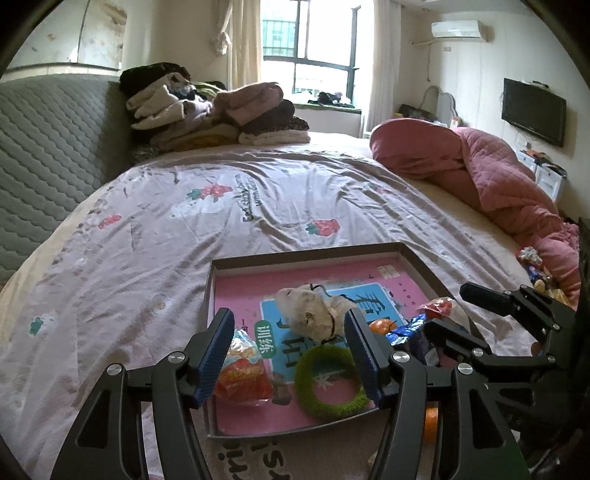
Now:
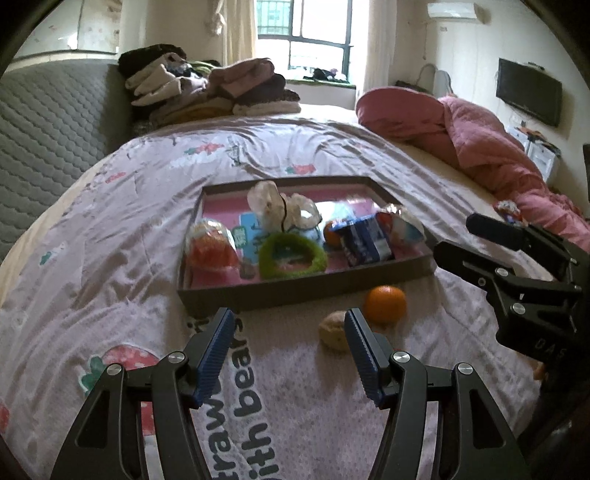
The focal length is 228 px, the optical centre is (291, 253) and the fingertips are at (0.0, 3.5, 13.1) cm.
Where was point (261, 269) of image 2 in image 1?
[299, 395]
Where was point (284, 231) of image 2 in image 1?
[323, 344]
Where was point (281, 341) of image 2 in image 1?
[327, 475]
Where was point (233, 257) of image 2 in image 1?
[265, 385]
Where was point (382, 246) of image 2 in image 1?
[431, 357]
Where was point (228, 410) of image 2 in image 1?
out of view
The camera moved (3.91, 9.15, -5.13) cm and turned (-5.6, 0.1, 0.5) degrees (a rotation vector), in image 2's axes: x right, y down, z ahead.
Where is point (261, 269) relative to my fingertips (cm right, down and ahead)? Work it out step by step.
Match in image 1: (299, 395)
Lens distortion: too large to triangulate
Estimated depth ≈ 23.0 cm
Right of the camera = (x − centre x) × depth ÷ focal length = (261 − 291) × 23.0 ÷ 228 = -3.0 cm
Down from the camera = (y − centre y) × depth ÷ focal length = (269 − 253) × 23.0 ÷ 228 = 1.6 cm
From the fingertips = (right, down, depth) − fingertips = (-3.0, 1.6, 23.0) − (0.0, 3.5, 13.1) = (-3.0, -1.9, 9.9) cm
Is that point where the fingertips would close? no
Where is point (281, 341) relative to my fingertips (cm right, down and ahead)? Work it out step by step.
Match in image 1: (327, 475)
Lens distortion: too large to triangulate
Estimated depth ≈ 18.7 cm
Right of the camera ≈ -0.8 cm
Down from the camera ≈ 7.6 cm
From the fingertips = (right, down, depth) − fingertips = (-0.8, 7.6, 18.7) − (0.0, 3.5, 13.1) = (-0.8, 4.1, 5.6) cm
Is that point where the fingertips would close? no
